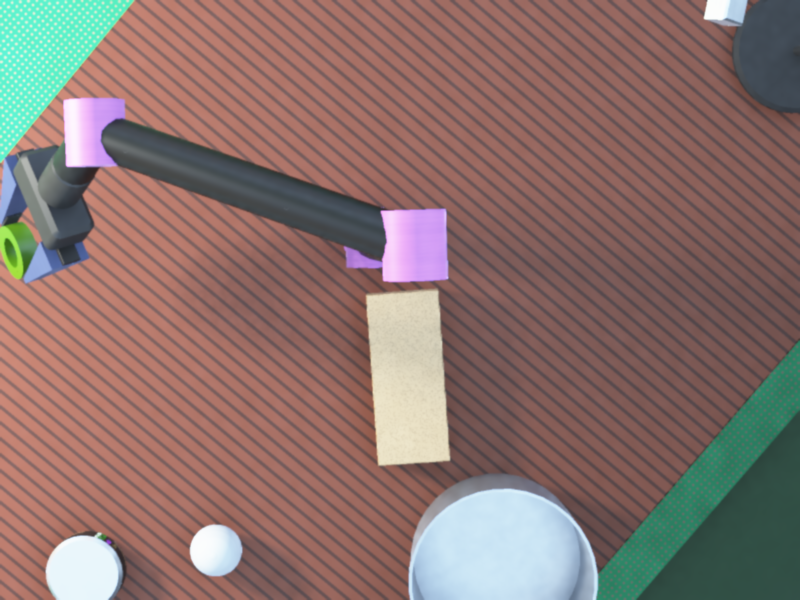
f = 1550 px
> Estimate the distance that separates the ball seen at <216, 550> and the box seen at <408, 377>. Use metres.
Approximately 0.28 m.
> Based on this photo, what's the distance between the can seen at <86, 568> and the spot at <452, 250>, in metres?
Approximately 0.54 m.
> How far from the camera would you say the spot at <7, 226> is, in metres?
Approximately 1.58 m.
